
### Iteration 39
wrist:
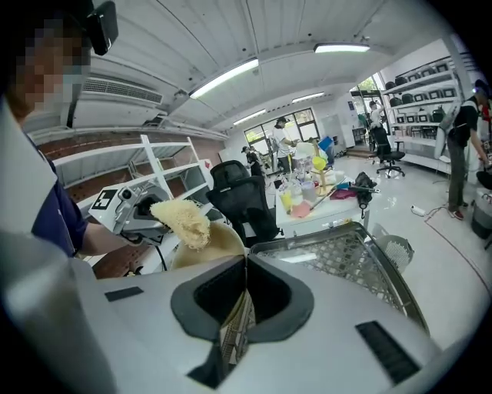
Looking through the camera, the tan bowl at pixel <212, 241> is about 0.14 m away.
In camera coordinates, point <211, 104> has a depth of 2.38 m.
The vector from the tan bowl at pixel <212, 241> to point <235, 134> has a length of 5.09 m.
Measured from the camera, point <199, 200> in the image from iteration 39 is 2.40 m away.

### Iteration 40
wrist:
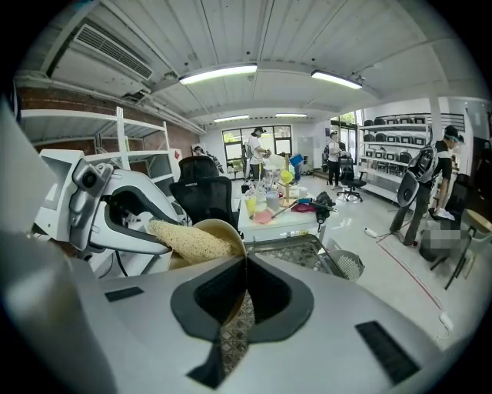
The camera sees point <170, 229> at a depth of 0.10 m.
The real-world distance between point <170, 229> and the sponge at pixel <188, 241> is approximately 0.02 m.
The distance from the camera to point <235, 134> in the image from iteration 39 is 4.47 m.
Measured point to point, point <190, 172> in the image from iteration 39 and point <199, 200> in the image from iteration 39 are 0.63 m apart.
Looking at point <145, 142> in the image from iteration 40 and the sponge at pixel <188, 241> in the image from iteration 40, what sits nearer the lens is the sponge at pixel <188, 241> in the image from iteration 40.
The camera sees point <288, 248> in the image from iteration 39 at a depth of 0.55 m.
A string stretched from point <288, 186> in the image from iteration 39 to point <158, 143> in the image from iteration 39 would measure 1.71 m.
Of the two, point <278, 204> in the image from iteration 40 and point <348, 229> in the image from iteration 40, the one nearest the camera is point <278, 204> in the image from iteration 40.
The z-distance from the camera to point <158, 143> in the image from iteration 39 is 1.29 m.
